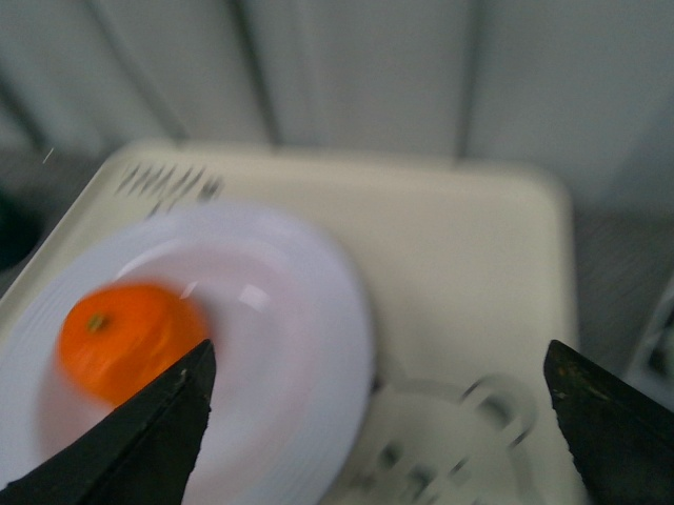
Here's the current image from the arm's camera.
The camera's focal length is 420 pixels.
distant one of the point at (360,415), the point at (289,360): the point at (289,360)
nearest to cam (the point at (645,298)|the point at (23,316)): the point at (645,298)
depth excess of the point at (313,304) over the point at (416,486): 5.8 centimeters
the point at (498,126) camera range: 29.1 centimeters
